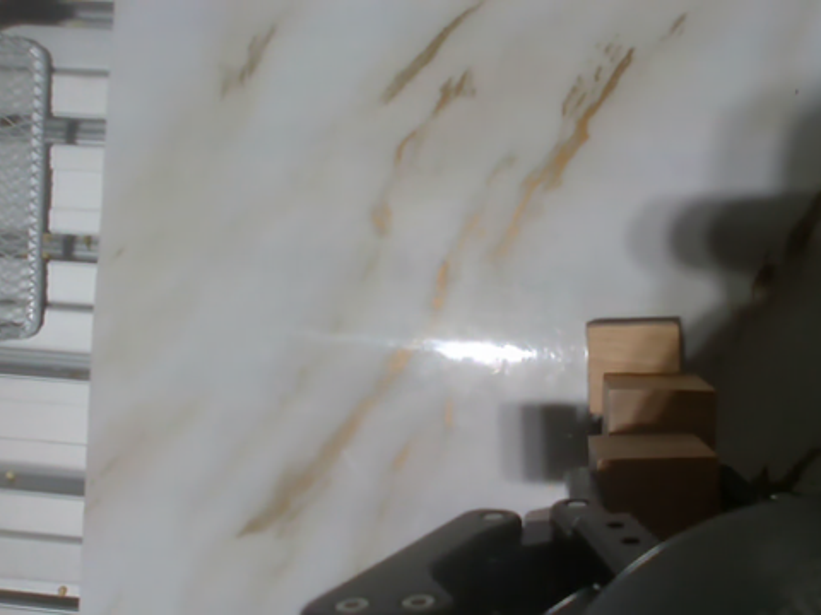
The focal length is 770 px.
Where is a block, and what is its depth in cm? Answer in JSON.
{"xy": [635, 347], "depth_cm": 25.1}
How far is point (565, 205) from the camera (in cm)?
28.4
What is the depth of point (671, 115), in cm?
28.1
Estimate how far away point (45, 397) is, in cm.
29.9
